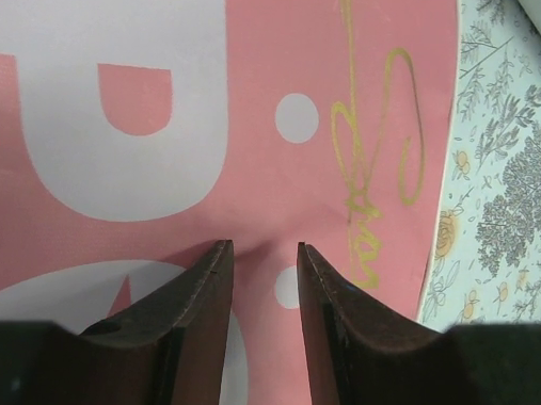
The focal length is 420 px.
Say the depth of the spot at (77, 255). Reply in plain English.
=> As far as I can tell, the spot at (77, 255) is 0.13 m from the camera.
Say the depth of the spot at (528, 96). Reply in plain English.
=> As far as I can tell, the spot at (528, 96) is 0.31 m from the camera.
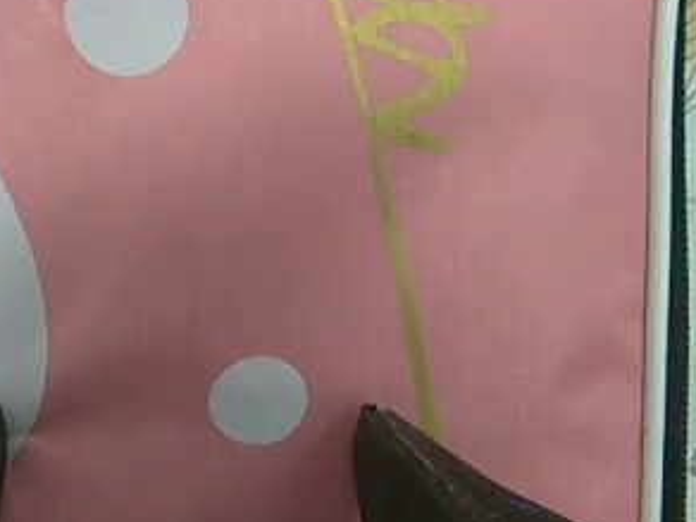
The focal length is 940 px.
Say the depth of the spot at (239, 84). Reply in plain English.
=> As far as I can tell, the spot at (239, 84) is 0.15 m from the camera.
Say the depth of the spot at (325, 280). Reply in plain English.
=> As far as I can tell, the spot at (325, 280) is 0.15 m from the camera.
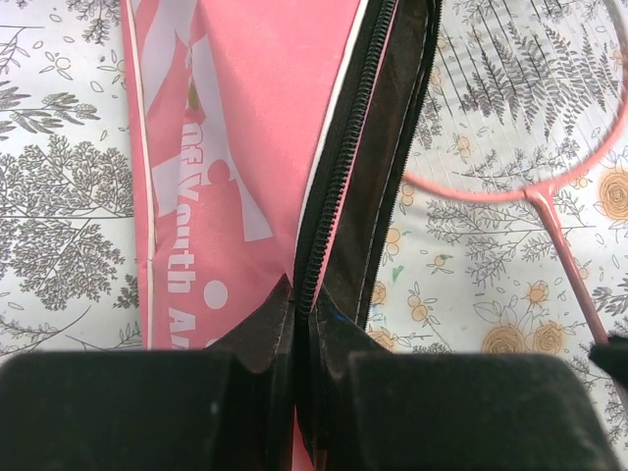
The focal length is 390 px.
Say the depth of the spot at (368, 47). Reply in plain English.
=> As far as I can tell, the spot at (368, 47) is 0.11 m from the camera.
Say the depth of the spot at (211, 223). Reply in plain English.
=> As far as I can tell, the spot at (211, 223) is 0.16 m from the camera.
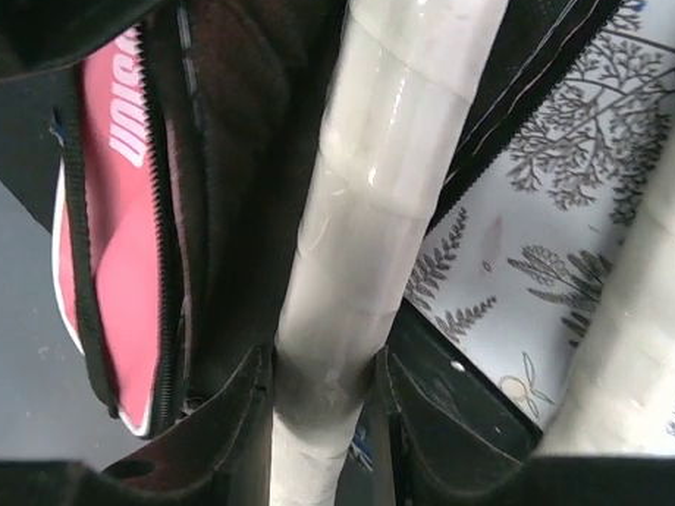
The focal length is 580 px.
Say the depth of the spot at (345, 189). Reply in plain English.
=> As far as I can tell, the spot at (345, 189) is 0.12 m from the camera.
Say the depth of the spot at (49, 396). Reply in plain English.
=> As far as I can tell, the spot at (49, 396) is 0.36 m from the camera.
